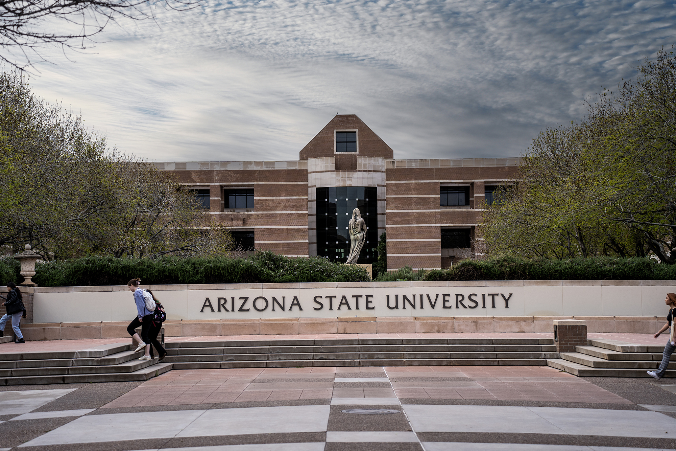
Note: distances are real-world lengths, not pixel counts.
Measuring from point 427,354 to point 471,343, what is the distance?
51.6 inches

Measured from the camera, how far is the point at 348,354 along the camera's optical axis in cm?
1355

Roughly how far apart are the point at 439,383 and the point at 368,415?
337cm

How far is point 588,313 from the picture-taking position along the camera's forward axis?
17.1 meters

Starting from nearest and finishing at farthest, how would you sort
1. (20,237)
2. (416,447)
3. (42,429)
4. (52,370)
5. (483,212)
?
(416,447) < (42,429) < (52,370) < (20,237) < (483,212)

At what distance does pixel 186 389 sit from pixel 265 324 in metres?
6.10

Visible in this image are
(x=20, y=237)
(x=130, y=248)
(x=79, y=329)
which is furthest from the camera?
(x=130, y=248)

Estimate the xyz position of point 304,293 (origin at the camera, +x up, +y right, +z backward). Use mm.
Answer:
(-2132, -1061, -17234)

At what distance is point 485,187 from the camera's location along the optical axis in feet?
151

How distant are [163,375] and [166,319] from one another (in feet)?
15.1

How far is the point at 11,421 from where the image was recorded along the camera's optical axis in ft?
26.2

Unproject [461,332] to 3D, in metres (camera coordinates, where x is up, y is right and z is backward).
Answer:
(-3.22, 3.71, -16.58)

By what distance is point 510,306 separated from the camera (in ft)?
56.3

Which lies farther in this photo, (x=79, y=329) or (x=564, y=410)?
(x=79, y=329)

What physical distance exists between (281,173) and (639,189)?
97.4ft

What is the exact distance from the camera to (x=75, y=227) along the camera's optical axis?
22.2 meters

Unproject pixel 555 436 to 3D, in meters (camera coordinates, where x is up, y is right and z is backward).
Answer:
(-2.57, 2.64, -6.71)

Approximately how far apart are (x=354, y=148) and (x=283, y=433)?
4427 cm

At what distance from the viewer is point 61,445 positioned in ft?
21.6

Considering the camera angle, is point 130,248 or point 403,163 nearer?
point 130,248

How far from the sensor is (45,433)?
7.18 m

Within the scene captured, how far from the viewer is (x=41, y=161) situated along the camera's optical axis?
21.2m
